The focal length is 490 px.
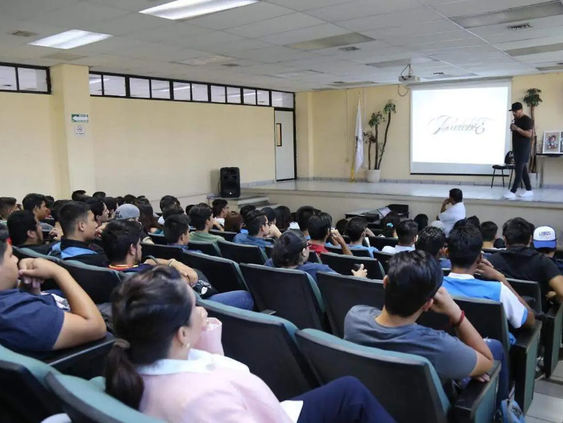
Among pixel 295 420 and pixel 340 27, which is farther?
pixel 340 27

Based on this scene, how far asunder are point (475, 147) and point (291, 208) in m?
4.50

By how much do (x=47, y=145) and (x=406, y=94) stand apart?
8.14 metres

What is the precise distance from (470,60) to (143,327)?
858 centimetres

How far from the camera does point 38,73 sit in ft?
27.4

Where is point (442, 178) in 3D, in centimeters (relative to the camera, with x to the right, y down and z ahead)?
(391, -80, 1165)

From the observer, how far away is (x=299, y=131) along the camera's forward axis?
44.8 ft

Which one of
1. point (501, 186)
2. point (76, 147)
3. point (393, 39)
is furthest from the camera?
point (501, 186)

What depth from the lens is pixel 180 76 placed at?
9960mm

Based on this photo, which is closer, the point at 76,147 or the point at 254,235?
the point at 254,235

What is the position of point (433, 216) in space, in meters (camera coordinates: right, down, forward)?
(2.88, 0.09, 9.10)

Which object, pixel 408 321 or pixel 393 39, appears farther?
pixel 393 39

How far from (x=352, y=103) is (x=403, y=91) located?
141cm

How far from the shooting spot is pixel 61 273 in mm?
1992

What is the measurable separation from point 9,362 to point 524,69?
34.0 ft

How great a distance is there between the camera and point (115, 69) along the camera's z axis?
8857 mm

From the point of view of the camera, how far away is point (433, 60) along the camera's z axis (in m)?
8.33

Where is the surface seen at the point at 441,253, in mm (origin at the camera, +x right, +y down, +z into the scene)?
(1262, 332, 3781)

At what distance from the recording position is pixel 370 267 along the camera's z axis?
317cm

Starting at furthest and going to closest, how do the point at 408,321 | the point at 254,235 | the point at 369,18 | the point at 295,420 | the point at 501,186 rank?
the point at 501,186 > the point at 369,18 > the point at 254,235 > the point at 408,321 > the point at 295,420

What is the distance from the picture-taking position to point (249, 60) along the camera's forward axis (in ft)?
26.6

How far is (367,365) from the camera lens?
4.89 ft

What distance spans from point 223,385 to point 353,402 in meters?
0.47
